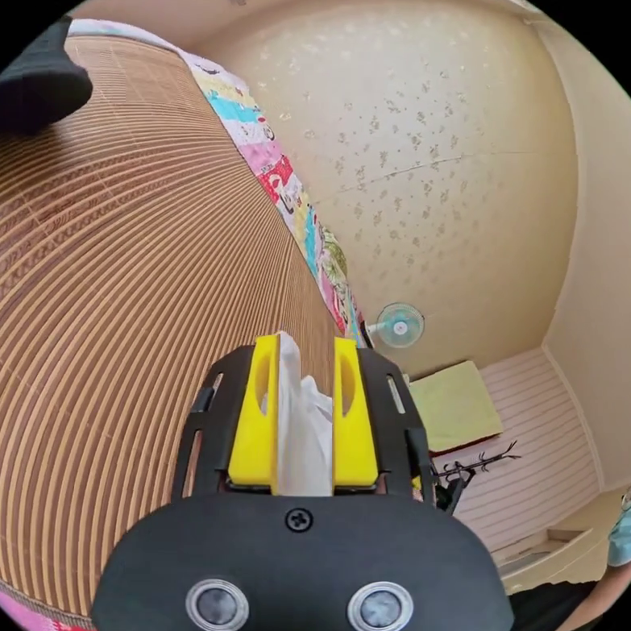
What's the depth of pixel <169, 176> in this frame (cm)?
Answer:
36.6
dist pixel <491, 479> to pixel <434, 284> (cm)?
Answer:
281.3
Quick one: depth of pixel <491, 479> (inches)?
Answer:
81.2
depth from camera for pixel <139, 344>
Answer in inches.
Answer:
8.9
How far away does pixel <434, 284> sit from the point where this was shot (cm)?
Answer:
228.0
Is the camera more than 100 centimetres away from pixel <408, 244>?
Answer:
Yep
